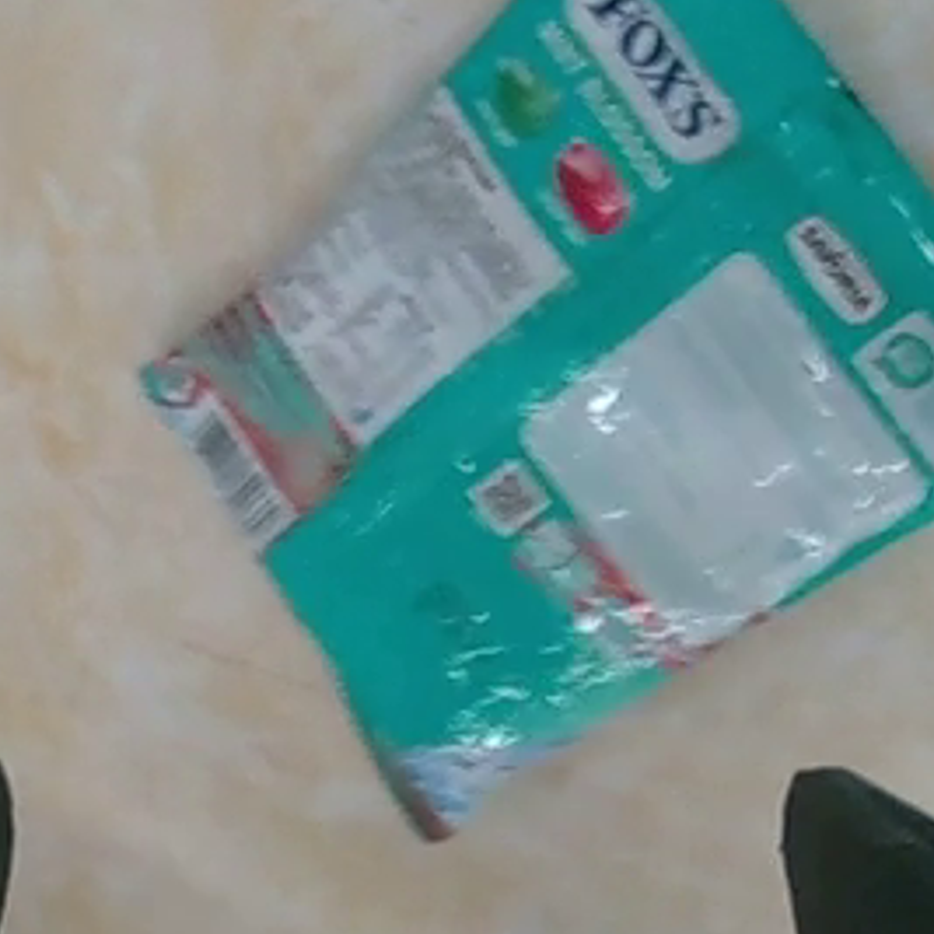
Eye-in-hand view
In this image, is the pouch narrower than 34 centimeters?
yes
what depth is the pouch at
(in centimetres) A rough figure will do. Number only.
27
